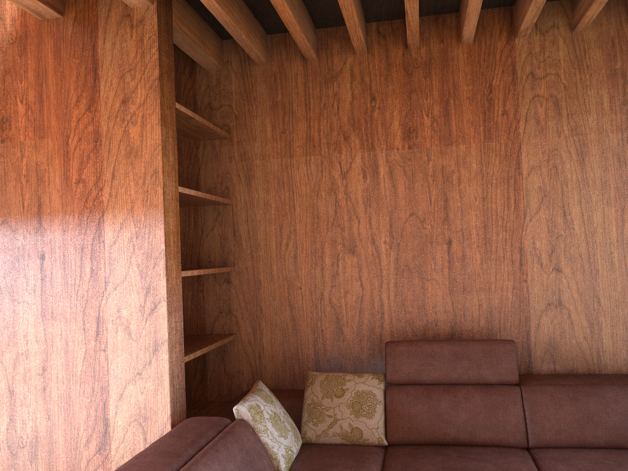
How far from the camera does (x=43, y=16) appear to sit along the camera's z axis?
2.36m

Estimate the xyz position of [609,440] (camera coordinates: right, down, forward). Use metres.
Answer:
(1.24, 0.88, 2.36)

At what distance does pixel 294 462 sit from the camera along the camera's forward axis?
7.71 ft

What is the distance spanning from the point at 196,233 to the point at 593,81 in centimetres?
227

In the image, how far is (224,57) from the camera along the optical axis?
123 inches

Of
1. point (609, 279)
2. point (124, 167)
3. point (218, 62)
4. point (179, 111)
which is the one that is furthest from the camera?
point (218, 62)

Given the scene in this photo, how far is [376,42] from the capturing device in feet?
9.75

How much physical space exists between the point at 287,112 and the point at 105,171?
1.12m

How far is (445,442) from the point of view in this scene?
97.8 inches

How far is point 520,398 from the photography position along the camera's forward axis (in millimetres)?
2512

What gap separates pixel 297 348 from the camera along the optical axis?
3.01 meters

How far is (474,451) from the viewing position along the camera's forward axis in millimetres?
2380

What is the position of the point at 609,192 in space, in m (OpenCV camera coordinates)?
(1.44, -0.23, 2.74)

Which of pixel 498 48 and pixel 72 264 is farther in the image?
pixel 498 48

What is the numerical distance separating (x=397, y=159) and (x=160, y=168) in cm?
128

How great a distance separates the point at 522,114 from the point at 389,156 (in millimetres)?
713

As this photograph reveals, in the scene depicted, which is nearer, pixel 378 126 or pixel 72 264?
pixel 72 264

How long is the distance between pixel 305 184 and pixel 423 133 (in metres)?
0.70

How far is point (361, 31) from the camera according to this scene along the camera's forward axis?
2.70 m

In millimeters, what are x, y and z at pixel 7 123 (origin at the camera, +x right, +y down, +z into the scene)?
(-1399, -511, 2413)

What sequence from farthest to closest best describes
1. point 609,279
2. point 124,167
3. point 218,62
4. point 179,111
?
point 218,62 > point 609,279 > point 179,111 > point 124,167

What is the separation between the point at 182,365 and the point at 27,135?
1.22 meters

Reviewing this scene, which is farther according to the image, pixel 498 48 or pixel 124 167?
pixel 498 48
